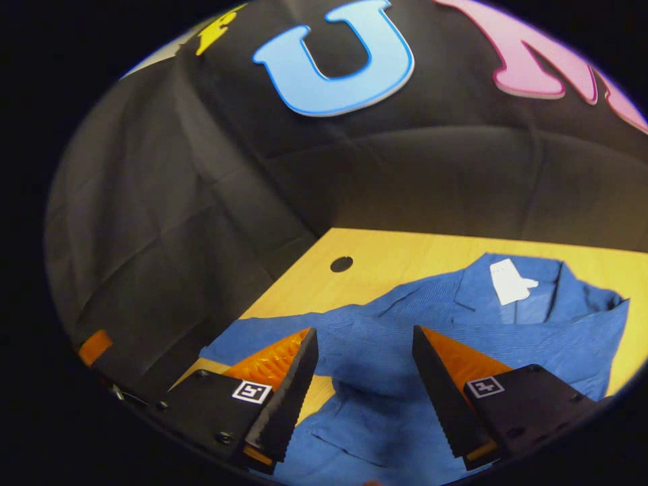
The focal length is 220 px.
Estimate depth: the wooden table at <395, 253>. 44.8 cm
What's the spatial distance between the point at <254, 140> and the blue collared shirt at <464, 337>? 69.0 cm
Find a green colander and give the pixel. Not visible
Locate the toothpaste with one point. No toothpaste in this image
